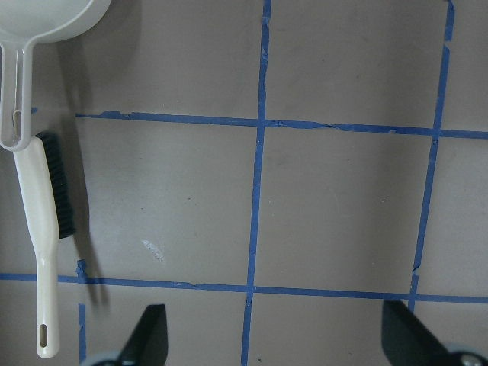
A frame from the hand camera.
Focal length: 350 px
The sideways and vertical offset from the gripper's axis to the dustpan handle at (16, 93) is 0.27 m left and 0.13 m up.
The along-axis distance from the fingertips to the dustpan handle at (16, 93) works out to 0.26 m.
